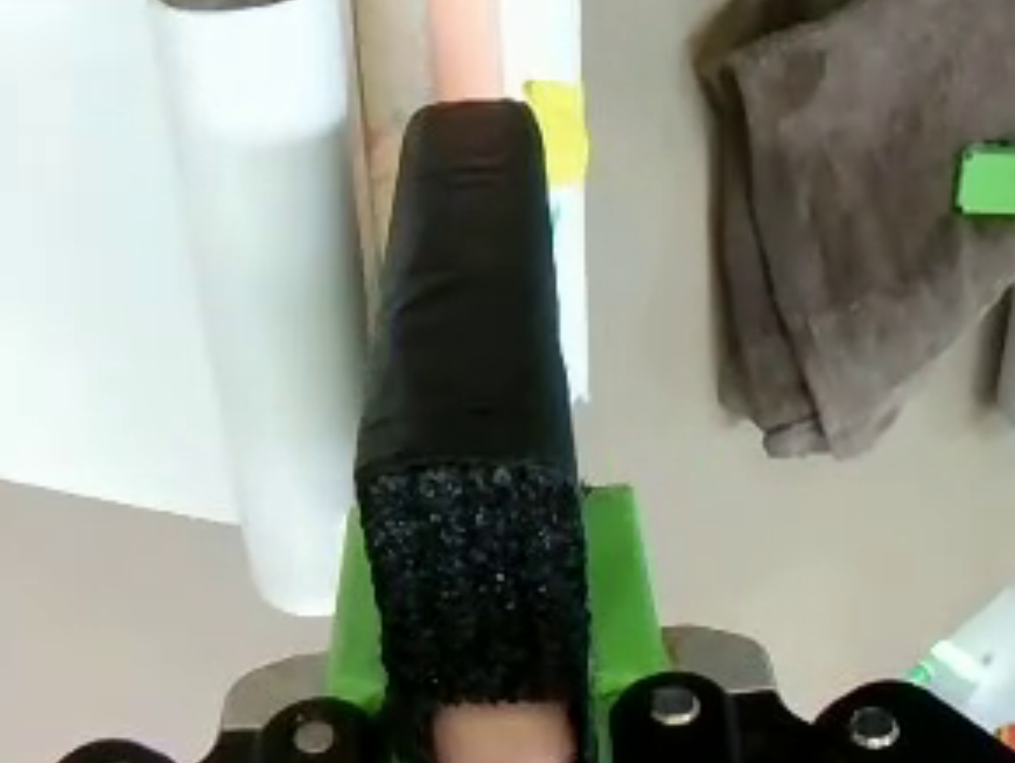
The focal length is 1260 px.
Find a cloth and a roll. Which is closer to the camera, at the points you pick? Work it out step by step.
Cloth: pixel (866, 50), depth ≈ 35.6 cm
Roll: pixel (250, 33), depth ≈ 15.7 cm
Depths: 15.7 < 35.6
Closer: roll
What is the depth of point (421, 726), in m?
0.114
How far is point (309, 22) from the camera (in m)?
0.161
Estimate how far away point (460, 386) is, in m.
0.121
